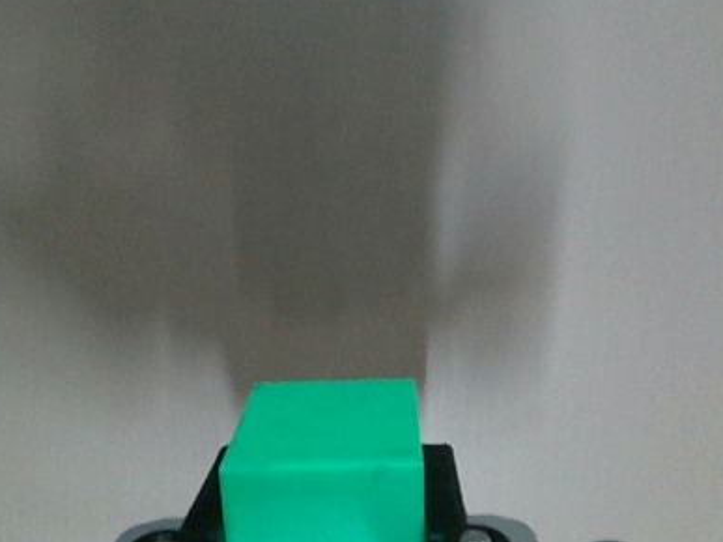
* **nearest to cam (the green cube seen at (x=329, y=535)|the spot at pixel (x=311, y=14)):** green cube seen at (x=329, y=535)
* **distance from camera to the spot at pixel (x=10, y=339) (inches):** 7
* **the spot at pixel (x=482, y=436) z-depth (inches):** 7
